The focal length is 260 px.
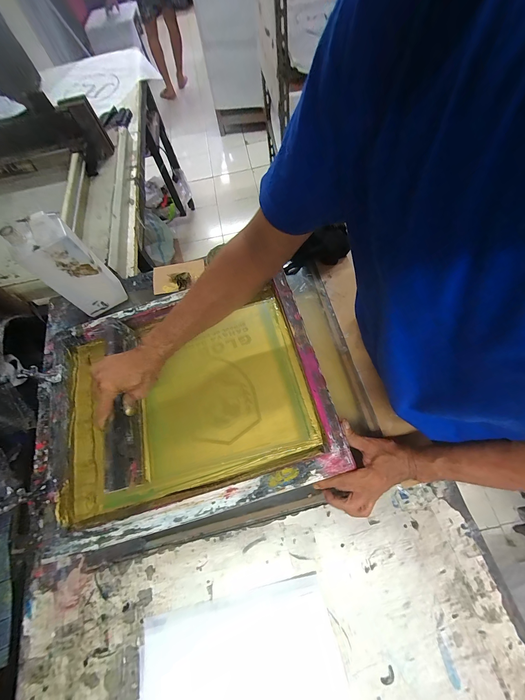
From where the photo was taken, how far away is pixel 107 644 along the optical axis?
0.39m

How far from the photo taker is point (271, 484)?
39.3 cm

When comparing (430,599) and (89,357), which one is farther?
(89,357)

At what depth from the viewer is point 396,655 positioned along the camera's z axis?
1.172 ft

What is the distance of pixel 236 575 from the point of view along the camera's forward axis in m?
0.41

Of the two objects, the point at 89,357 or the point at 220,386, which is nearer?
the point at 220,386

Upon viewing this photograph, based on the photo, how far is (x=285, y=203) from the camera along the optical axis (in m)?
0.29

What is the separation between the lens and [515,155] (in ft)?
0.43

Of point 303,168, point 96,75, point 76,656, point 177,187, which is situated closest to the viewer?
point 303,168

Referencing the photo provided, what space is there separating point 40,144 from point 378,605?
1320mm

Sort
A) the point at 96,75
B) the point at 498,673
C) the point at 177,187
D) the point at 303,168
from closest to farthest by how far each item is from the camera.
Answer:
the point at 303,168 < the point at 498,673 < the point at 96,75 < the point at 177,187

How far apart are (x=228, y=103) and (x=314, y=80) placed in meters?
2.23

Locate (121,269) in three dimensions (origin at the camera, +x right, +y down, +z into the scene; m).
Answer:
(-0.379, -0.217, 0.707)

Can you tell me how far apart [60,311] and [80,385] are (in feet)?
0.72

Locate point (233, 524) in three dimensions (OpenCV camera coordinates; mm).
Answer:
(-47, 287, 433)

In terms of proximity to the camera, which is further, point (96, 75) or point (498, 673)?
point (96, 75)

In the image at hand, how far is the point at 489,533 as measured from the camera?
1009mm

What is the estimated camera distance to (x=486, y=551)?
1.268 feet

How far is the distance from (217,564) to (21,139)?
1167 mm

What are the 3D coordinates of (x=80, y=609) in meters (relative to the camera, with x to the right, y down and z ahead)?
(-0.280, 0.398, 0.403)

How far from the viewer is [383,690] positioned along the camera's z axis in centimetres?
34.6

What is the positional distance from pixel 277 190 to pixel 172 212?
134.0 cm

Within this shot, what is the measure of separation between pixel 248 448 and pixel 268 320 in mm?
248
